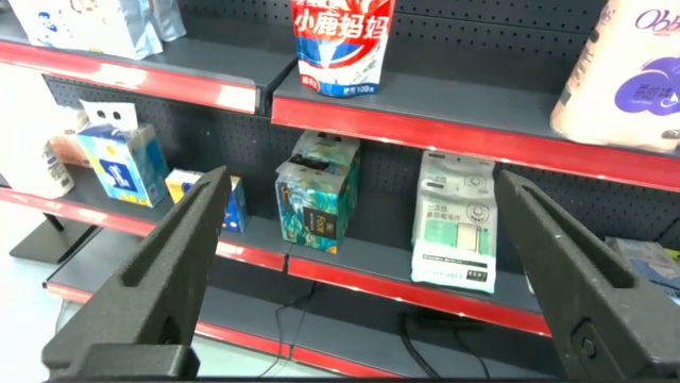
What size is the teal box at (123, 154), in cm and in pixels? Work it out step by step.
Real span ≈ 18.8 cm
Edge pixels: (112, 126), (142, 204)
Apparent span = √((142 − 112)² + (204 − 126)²) = 84 px
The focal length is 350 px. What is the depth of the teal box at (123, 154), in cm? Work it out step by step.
Depth = focal length × real span ÷ apparent span = 350 × 18.8 ÷ 84 = 78.3 cm
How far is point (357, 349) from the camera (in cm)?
97.2
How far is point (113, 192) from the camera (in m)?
0.833
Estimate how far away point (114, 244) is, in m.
1.175
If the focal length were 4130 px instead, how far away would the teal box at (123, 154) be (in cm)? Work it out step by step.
Depth = focal length × real span ÷ apparent span = 4130 × 18.8 ÷ 84 = 924.3 cm
